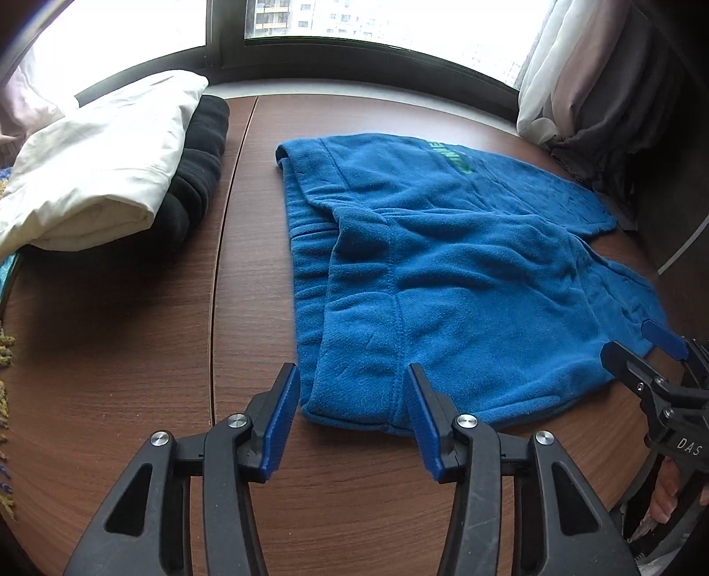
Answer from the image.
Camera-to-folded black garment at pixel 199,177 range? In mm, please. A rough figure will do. 145 millimeters.
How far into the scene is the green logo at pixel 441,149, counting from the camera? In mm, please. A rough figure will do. 261 millimeters.
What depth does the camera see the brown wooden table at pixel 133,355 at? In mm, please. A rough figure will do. 120 millimeters.
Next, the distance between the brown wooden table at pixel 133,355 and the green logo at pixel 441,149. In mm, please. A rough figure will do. 338 millimeters.
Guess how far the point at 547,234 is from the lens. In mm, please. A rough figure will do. 188 millimeters.
